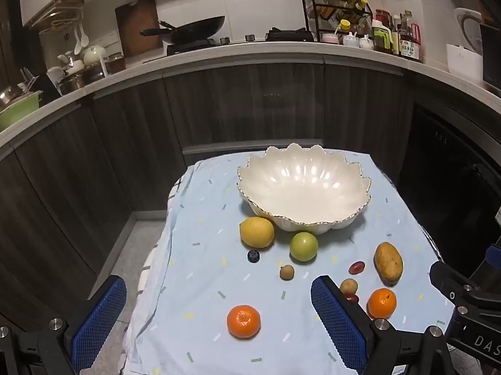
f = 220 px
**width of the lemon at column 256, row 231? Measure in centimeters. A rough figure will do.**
roughly 6 cm

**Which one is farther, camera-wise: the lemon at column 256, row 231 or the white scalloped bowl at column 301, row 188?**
The white scalloped bowl is further away.

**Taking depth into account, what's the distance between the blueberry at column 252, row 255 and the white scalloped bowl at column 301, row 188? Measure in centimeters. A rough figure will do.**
~23 cm

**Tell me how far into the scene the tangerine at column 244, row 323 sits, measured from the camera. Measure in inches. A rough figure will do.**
I'd estimate 10 in.

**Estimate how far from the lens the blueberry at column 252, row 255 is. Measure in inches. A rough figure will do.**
It's about 15 in away.

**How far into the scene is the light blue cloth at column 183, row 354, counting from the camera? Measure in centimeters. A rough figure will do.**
Around 26 cm.

